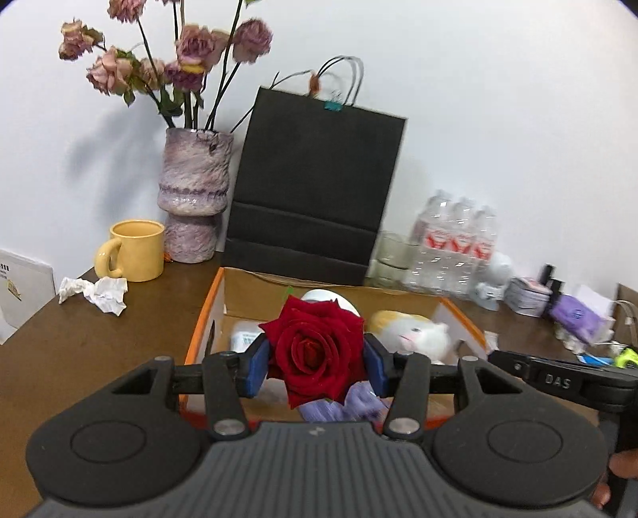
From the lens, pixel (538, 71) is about 0.476 m away.
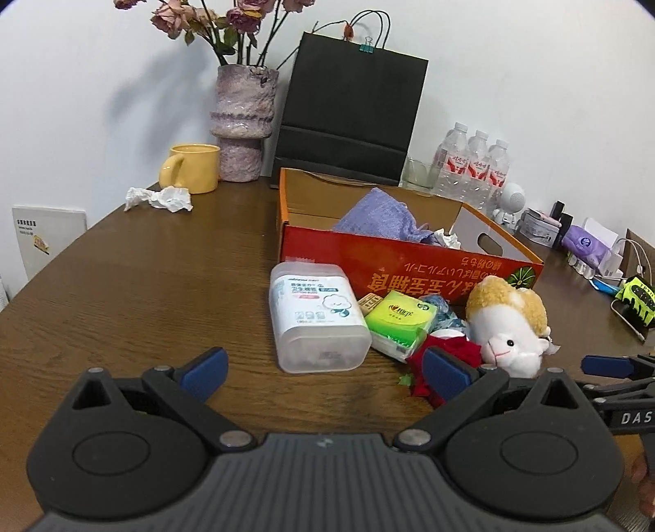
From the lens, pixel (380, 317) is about 0.252 m away.
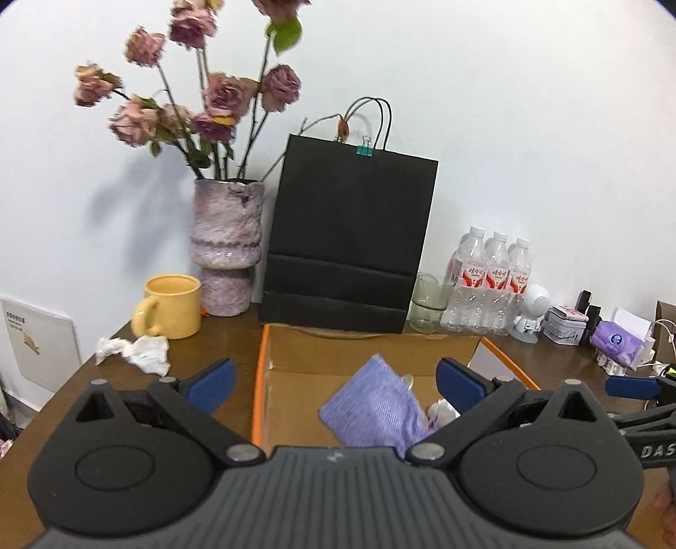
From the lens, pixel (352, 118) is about 0.557 m away.
